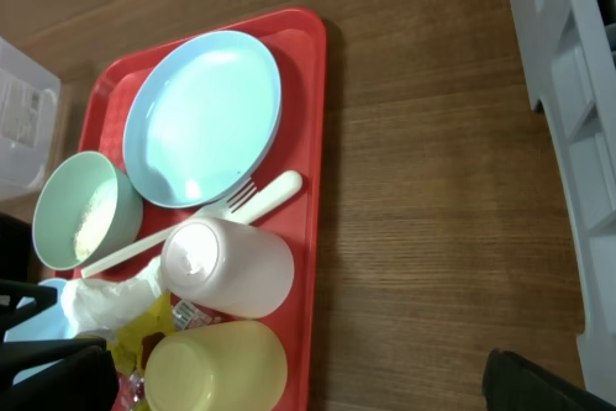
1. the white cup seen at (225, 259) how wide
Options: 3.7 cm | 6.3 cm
6.3 cm
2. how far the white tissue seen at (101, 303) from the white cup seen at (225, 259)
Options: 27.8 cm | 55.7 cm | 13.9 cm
13.9 cm
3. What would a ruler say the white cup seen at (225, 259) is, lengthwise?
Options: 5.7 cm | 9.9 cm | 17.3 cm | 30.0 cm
9.9 cm
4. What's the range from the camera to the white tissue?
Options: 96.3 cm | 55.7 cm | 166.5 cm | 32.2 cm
32.2 cm
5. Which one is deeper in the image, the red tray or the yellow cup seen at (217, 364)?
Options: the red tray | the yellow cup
the red tray
